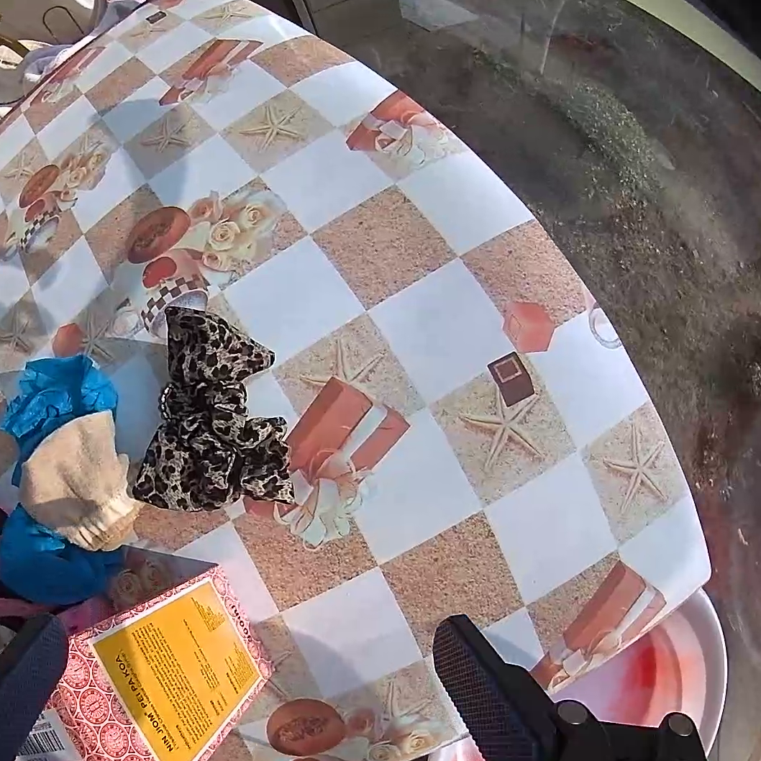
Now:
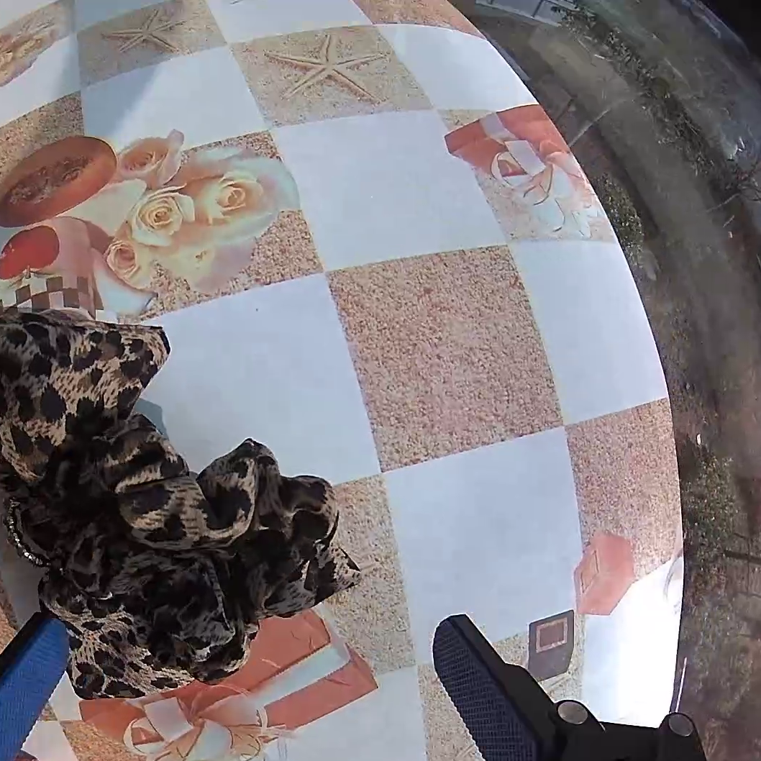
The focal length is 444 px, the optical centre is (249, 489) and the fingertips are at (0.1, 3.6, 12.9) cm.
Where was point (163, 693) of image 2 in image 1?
[290, 469]
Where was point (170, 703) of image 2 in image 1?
[296, 475]
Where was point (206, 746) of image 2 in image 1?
[324, 499]
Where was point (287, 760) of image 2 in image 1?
[375, 494]
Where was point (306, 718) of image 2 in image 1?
[376, 459]
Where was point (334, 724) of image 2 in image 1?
[394, 458]
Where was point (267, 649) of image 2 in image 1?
[339, 418]
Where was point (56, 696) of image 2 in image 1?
[228, 503]
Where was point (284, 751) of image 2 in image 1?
[371, 487]
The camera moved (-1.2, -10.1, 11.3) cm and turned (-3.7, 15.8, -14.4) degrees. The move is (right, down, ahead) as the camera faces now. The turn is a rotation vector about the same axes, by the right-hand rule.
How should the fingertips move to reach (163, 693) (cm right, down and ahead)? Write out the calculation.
Same point in image 1: (290, 469)
Lens distortion: too large to triangulate
Depth by eye ≈ 13.9 cm
Right of the camera ≈ -3.0 cm
Down from the camera ≈ 7.0 cm
From the fingertips = (right, down, depth) - fingertips = (-3.0, 7.0, 13.9) - (0.1, 3.6, 12.9) = (-3.1, 3.4, 1.0) cm
Between the fingers? no
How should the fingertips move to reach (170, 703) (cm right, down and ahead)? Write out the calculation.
Same point in image 1: (296, 475)
Lens distortion: too large to triangulate
Depth by eye ≈ 13.9 cm
Right of the camera ≈ -2.7 cm
Down from the camera ≈ 7.4 cm
From the fingertips = (right, down, depth) - fingertips = (-2.7, 7.4, 13.9) - (0.1, 3.6, 12.9) = (-2.8, 3.8, 1.0) cm
Between the fingers? no
